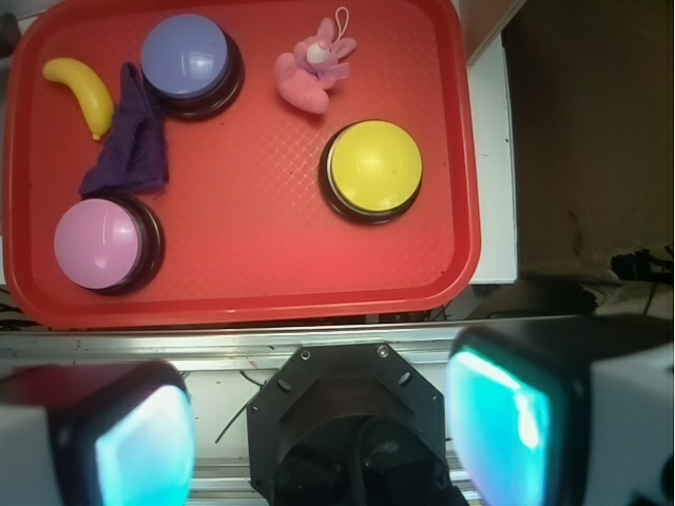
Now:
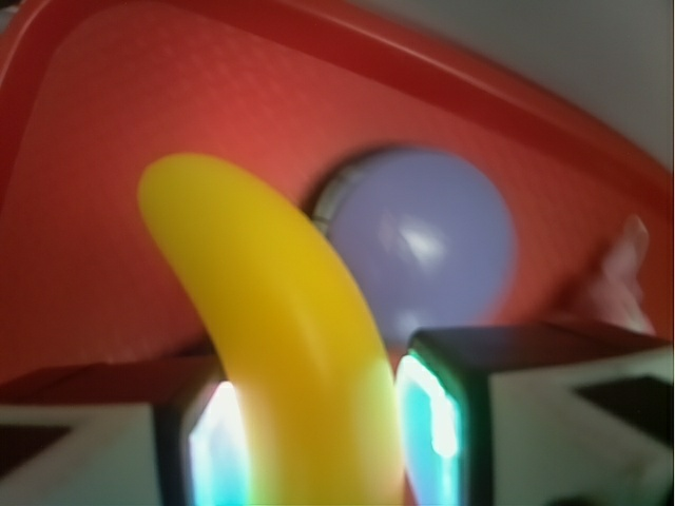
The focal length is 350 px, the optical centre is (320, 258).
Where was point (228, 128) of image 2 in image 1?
[122, 52]
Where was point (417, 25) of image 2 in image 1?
out of view
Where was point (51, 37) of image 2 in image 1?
[45, 48]
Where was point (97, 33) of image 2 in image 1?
[63, 40]
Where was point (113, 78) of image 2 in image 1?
[73, 53]
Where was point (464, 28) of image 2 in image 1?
out of view
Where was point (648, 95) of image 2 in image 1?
out of view
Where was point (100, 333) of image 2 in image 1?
[91, 152]
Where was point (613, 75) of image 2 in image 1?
out of view
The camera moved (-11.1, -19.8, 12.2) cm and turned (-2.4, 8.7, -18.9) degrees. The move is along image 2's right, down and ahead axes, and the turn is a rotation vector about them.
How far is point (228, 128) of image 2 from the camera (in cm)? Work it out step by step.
Same point in image 1: (122, 52)
Lens distortion: too large to triangulate
Depth by eye ≈ 13.7 cm
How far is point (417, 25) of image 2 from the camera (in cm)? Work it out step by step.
Same point in image 1: out of view, so can't triangulate
Depth by eye ≈ 13.9 cm
